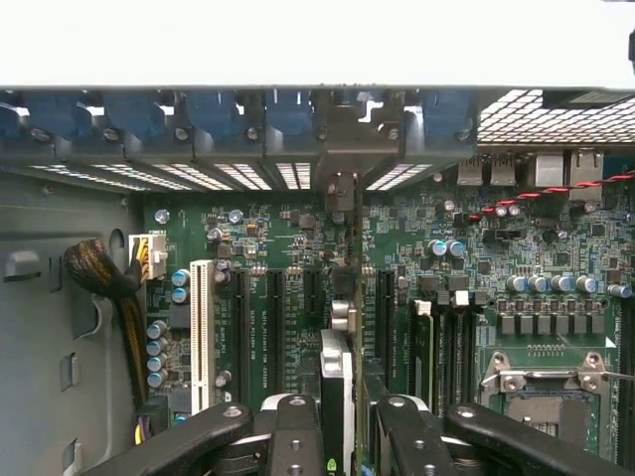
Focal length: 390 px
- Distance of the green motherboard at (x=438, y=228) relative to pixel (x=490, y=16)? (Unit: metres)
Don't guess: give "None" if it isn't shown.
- around 0.159 m
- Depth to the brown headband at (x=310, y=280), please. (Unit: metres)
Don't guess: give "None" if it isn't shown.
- None
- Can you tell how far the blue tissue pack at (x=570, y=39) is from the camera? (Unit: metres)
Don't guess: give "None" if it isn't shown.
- None
